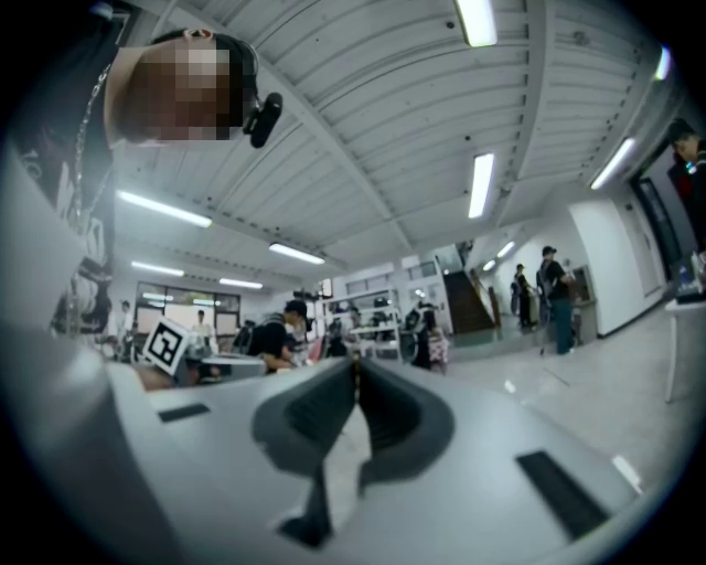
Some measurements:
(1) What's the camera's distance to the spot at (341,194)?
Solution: 217 cm.
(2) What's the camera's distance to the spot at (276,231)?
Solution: 275 cm.
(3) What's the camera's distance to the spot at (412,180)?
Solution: 200 cm.
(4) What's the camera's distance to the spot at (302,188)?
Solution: 193 cm.
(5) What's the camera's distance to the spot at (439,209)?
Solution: 268 cm.
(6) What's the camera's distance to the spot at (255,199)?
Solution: 193 cm.
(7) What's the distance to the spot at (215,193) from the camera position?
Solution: 162 cm.
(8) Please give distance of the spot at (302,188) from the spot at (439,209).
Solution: 230 cm.
